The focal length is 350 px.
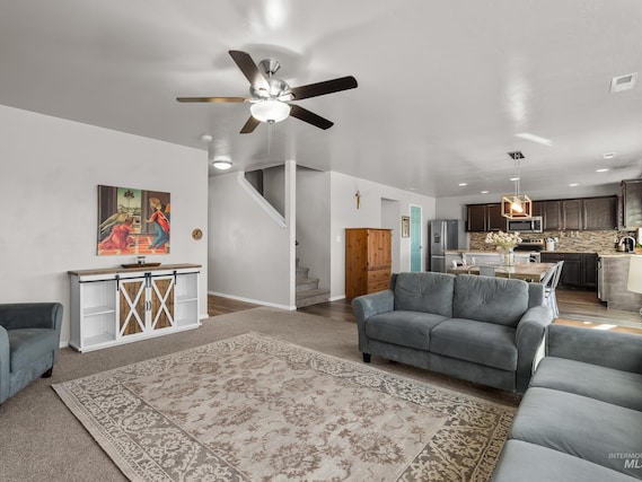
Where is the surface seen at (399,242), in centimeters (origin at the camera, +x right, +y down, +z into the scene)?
(208, 3, 946)

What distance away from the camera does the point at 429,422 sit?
2408 millimetres

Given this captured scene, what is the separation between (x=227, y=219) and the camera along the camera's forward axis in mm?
7244

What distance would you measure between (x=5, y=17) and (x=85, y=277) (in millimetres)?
2526

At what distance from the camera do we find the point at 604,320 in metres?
5.58

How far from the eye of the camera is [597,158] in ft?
19.5

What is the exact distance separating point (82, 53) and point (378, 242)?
591 cm

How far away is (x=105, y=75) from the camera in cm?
288

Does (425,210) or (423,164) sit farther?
(425,210)

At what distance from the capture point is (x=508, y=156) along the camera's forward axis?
5764mm

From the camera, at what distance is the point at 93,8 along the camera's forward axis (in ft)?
6.71

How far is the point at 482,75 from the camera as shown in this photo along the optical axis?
298cm

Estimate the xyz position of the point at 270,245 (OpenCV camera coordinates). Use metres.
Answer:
(-0.94, 0.08, 6.44)

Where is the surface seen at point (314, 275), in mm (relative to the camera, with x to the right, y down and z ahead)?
(-151, 726, 7321)

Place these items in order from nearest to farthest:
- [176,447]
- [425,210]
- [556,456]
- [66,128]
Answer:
[556,456], [176,447], [66,128], [425,210]

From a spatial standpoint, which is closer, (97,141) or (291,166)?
(97,141)

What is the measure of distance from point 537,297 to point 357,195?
483cm

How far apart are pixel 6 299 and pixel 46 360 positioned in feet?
4.02

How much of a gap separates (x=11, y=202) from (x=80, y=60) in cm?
198

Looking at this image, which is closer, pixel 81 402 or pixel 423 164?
pixel 81 402

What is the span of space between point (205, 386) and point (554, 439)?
2.43 meters

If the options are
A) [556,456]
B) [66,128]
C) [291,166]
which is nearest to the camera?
[556,456]

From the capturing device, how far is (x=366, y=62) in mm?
2745
